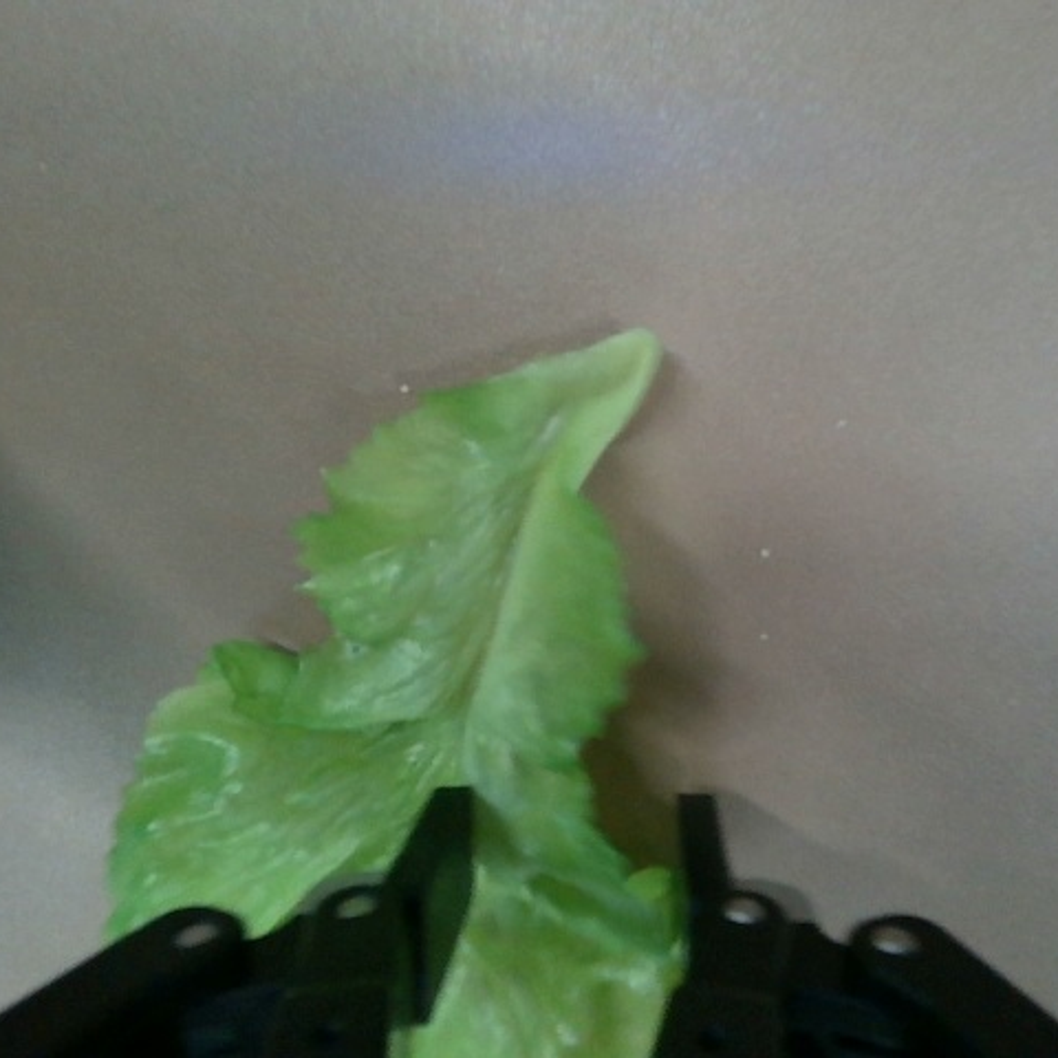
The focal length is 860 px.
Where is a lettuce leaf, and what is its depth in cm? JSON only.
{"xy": [479, 651], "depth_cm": 14.0}
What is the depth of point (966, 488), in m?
0.14
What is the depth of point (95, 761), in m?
0.18
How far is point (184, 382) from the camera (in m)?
0.15
